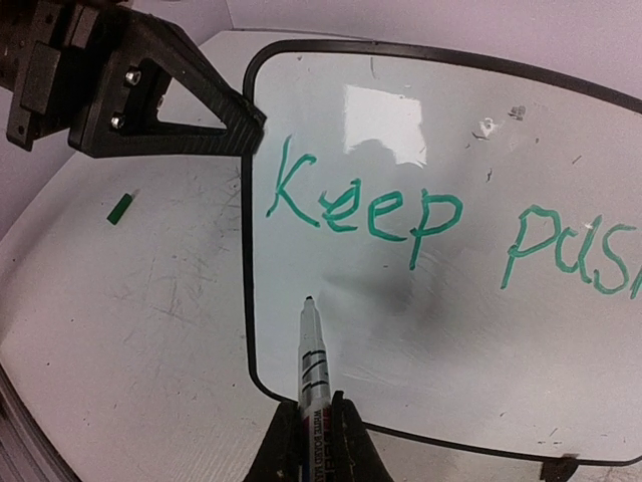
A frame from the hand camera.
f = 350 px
What is the direct line distance between the small black-rimmed whiteboard near <482, 331> and pixel <592, 100>?
[1] 25 centimeters [2] 11 centimeters
2
how far away is pixel <606, 193> from the white marker pen near <309, 351>
[1] 8 centimeters [2] 3 centimeters [3] 13 centimeters [4] 5 centimeters
3
Quick one: depth of pixel <395, 348>?
[1] 11 centimeters [2] 26 centimeters [3] 17 centimeters
3
So how far away from us is the small black-rimmed whiteboard near <482, 331> in this picture?
[1] 38 centimeters [2] 24 centimeters [3] 15 centimeters
3
Estimate the distance from the camera to pixel <498, 391>.
[1] 30 centimeters [2] 15 centimeters
2
The white marker pen near <309, 351> is how far from the camera?
[1] 11 centimeters [2] 18 centimeters [3] 7 centimeters
1
